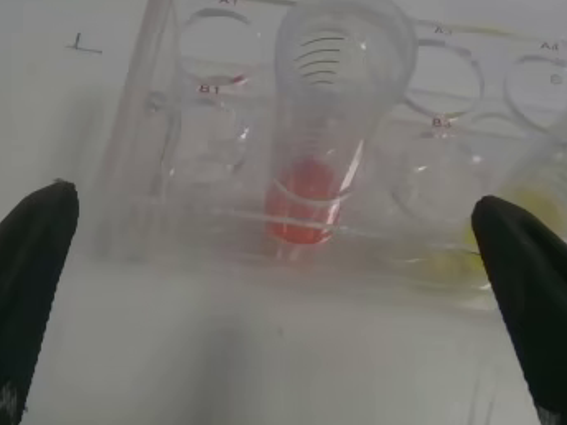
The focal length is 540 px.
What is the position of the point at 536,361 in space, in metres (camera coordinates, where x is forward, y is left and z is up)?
(0.099, -0.045, -0.027)

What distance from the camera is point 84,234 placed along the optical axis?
0.694 feet

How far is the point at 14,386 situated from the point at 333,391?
0.139m

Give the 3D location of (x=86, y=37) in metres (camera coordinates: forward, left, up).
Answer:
(0.247, 0.093, 0.083)

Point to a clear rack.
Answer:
(183,175)

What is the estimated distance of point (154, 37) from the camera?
0.822 ft

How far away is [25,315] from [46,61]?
0.187 m

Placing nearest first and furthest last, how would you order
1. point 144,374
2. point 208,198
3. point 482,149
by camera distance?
point 144,374 → point 208,198 → point 482,149

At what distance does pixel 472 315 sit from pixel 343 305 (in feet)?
0.168

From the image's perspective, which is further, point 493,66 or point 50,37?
point 493,66

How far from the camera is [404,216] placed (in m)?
0.227

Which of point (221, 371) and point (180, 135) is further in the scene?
point (180, 135)

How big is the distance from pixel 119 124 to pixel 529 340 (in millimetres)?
186

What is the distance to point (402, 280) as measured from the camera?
0.722 ft

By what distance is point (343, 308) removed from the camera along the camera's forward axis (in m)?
0.213

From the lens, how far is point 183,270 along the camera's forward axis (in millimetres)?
211

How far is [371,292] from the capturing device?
0.713 feet

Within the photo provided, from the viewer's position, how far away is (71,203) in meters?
0.111
